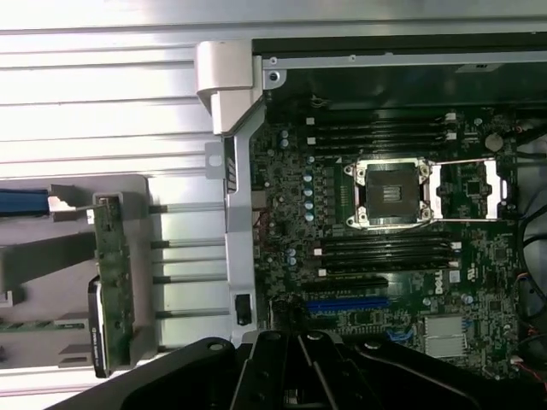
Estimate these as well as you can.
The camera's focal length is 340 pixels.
Do you think the spot at column 537, row 290 or the gpu at column 111, row 273 is closer to the camera?
(A) the spot at column 537, row 290 (B) the gpu at column 111, row 273
(B)
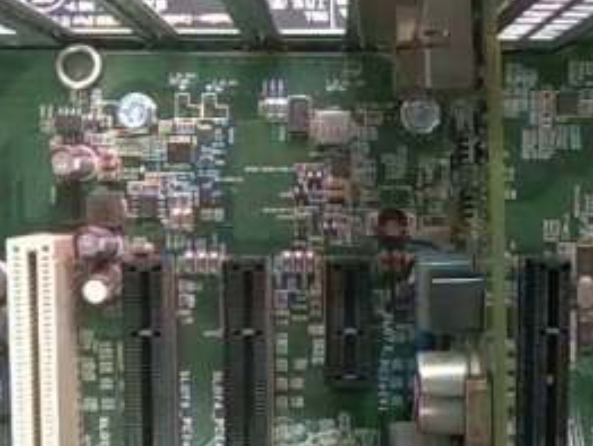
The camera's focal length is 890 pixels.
Do you think the spot at column 469, row 32 or the spot at column 236, row 191 is closer to the camera?
(A) the spot at column 236, row 191 (B) the spot at column 469, row 32
(B)
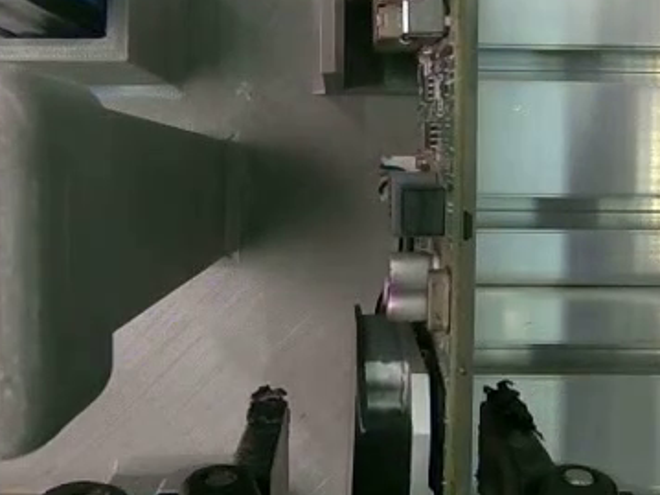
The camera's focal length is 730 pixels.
Do you think the spot at column 363, row 346 or the spot at column 500, row 341 is closer to the camera?
(A) the spot at column 500, row 341 (B) the spot at column 363, row 346
(B)
